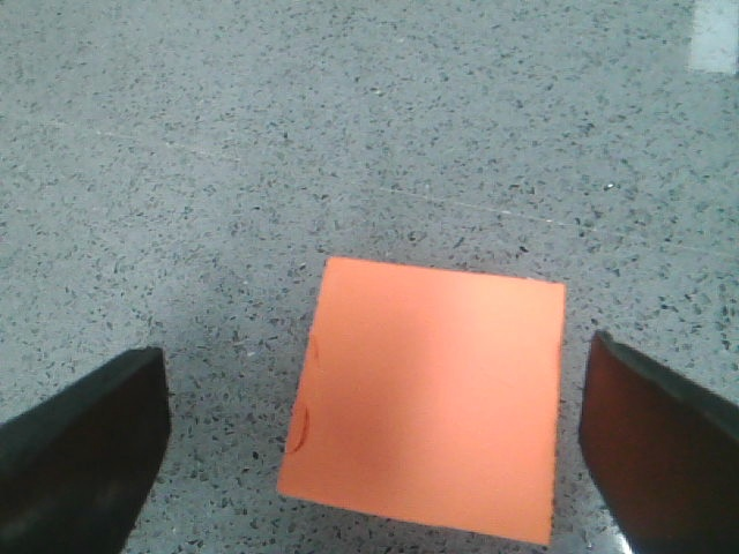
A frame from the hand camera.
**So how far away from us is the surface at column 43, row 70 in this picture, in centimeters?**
28.1

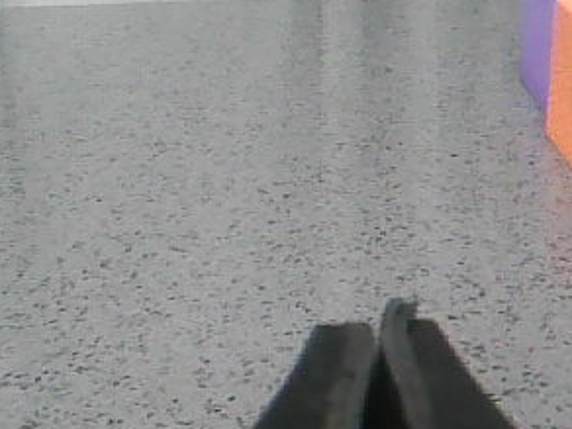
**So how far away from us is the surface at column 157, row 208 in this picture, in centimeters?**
36.0

